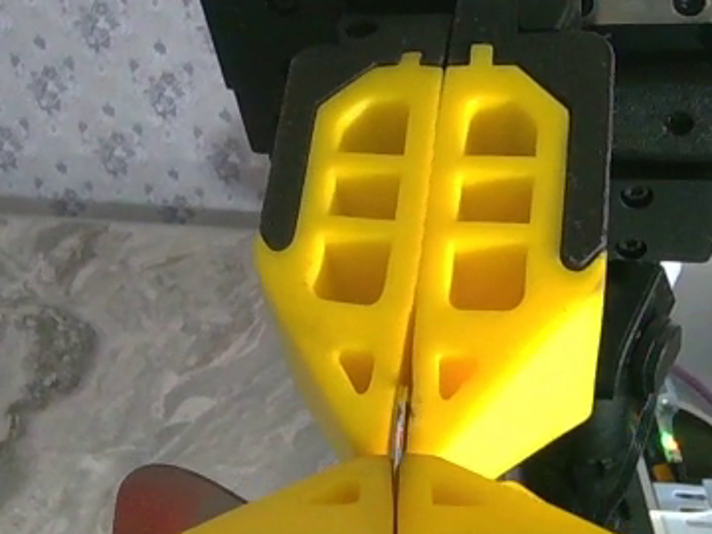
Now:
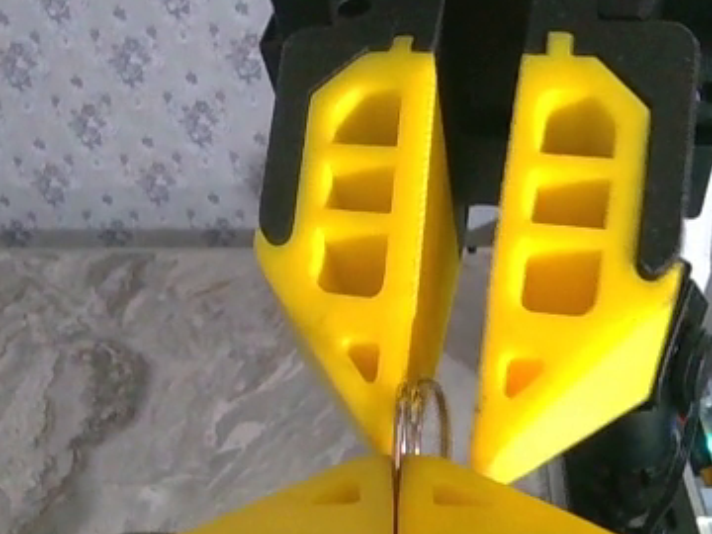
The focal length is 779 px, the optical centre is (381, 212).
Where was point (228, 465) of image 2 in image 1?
[175, 438]
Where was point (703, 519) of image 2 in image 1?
[655, 512]
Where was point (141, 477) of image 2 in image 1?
[83, 446]
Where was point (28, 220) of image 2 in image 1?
out of view
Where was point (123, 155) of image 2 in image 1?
[82, 122]
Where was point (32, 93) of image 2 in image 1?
out of view
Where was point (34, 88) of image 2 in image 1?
out of view
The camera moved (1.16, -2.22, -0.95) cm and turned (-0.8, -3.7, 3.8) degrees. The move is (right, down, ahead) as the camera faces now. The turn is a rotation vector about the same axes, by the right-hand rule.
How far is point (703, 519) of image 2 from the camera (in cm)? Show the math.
Same point in image 1: (655, 512)
Lens distortion: small
Corrected for the turn = (655, 512) rotated by (0.8, 3.7, -3.8) degrees = (731, 486)
Disparity in y = 486 − 519 = -33 px
Pixels from centre = 486 − 212 = 274 px
Depth = (focal length × move down − pixels from centre × move ahead) ÷ disparity = (779 × (-2.22) − 274 × (-0.95)) ÷ (-33) = (-1729.38 − (-260.3)) ÷ (-33) = -1469.08 ÷ (-33) = 44.5 cm
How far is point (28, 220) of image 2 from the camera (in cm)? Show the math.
Same point in image 1: out of view, so can't triangulate
Depth by eye ≈ 84.2 cm
